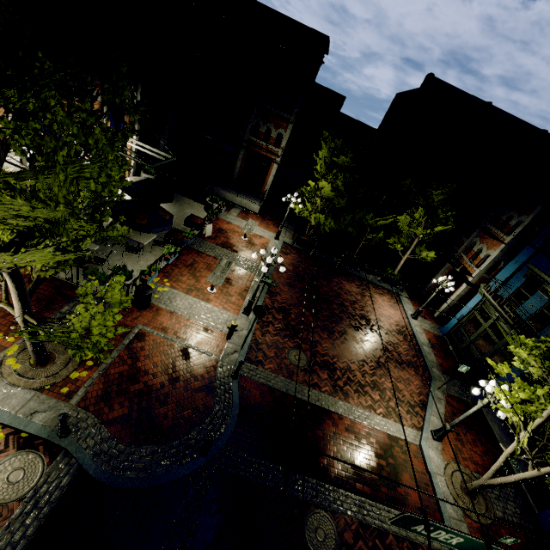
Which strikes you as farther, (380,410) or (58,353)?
(380,410)

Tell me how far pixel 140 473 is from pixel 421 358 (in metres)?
14.5

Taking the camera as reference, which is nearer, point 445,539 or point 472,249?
point 445,539

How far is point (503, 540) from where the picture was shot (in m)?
7.18

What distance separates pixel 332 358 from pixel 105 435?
9.07 m

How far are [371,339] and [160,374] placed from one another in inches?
432

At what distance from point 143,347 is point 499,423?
1658cm

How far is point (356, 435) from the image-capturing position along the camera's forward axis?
10.1 meters

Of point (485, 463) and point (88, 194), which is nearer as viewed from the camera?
point (88, 194)

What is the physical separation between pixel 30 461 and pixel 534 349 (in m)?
13.0

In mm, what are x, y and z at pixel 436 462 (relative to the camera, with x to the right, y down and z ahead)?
(6042, 7042, 10312)

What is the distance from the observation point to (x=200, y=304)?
12203 mm

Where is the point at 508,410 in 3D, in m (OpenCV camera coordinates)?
(6.91, 4.01, 8.14)

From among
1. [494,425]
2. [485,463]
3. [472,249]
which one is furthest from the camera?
[472,249]

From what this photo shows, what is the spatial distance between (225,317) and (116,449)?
236 inches

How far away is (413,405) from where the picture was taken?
12438 millimetres

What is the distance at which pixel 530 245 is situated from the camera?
13539 millimetres

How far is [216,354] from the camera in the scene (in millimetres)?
10453

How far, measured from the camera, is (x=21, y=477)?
6.14 m

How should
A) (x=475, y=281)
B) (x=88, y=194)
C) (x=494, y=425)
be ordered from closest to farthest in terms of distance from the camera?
(x=88, y=194)
(x=494, y=425)
(x=475, y=281)

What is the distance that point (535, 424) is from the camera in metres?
8.56

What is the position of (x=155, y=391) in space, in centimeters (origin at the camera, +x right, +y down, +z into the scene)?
(-371, 363, 858)

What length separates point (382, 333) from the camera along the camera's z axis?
52.6ft
